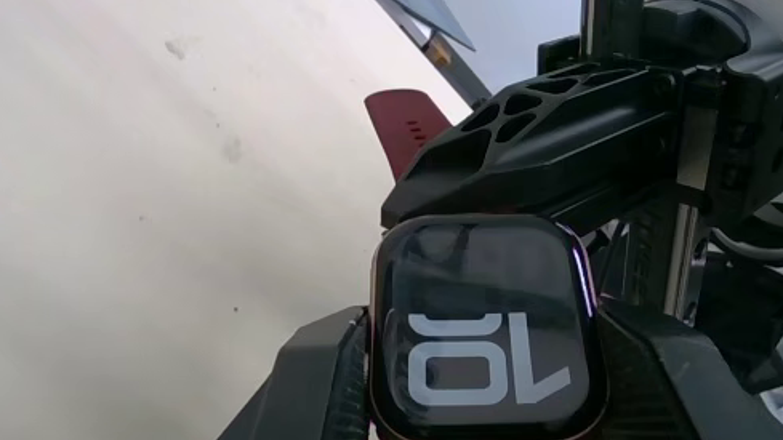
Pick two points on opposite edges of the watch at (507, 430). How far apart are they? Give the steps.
True size: about 2.9 cm
Edge pixels: (378, 430), (596, 430)
Apparent size = 596 - 378 = 218 px
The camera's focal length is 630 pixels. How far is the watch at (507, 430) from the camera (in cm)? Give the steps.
Depth = focal length * true size / apparent size = 630 * 2.9 / 218 = 8.4 cm
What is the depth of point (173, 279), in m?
0.21
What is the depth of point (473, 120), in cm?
12.3
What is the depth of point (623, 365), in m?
0.08
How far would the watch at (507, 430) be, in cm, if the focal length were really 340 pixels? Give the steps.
Depth = focal length * true size / apparent size = 340 * 2.9 / 218 = 4.5 cm
